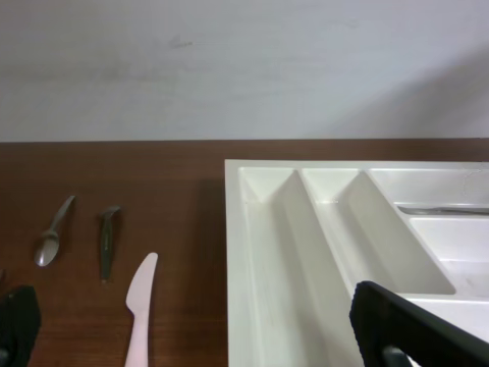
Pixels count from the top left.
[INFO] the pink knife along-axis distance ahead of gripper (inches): 6.2
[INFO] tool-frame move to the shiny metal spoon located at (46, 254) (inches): 6.3 to the left; 5.9 down; 8.3 forward
